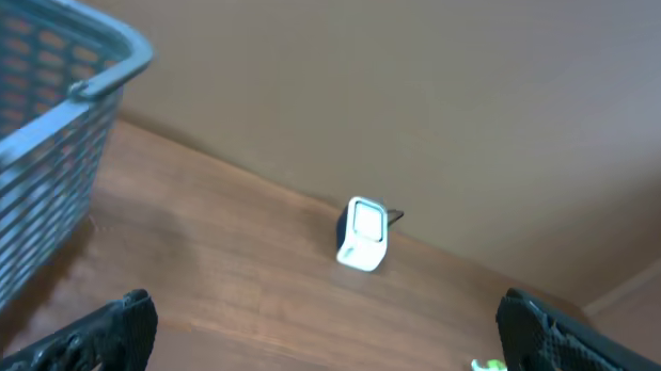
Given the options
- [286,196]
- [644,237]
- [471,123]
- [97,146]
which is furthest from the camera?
[644,237]

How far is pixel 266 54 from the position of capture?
62.2cm

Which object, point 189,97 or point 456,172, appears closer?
point 189,97

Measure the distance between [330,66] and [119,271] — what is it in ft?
1.540

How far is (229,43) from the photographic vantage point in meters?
0.611

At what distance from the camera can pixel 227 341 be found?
45.6 centimetres

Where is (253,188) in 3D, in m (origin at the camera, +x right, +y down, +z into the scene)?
(-0.160, 0.005, 0.721)

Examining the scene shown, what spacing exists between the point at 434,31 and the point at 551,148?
363 mm

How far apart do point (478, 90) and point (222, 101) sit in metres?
0.491

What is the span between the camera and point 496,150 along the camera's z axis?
28.55 inches

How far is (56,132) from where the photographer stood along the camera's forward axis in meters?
0.234

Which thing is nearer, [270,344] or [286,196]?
[270,344]

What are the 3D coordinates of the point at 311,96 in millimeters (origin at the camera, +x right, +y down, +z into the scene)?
(-37, -171, 667)

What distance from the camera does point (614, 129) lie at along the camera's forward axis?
2.259 feet

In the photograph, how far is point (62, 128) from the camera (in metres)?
0.241

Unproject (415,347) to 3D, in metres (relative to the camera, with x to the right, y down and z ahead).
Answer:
(0.148, 0.280, 0.599)

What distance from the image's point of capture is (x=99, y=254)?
18.27 inches

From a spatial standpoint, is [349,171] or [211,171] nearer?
[211,171]

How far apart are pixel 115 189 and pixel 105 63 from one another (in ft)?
0.801

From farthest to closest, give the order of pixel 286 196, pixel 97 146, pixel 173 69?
pixel 286 196 → pixel 173 69 → pixel 97 146

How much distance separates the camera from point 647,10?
22.24 inches

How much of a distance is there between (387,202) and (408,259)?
13.9cm

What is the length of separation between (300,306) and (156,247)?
0.777 ft
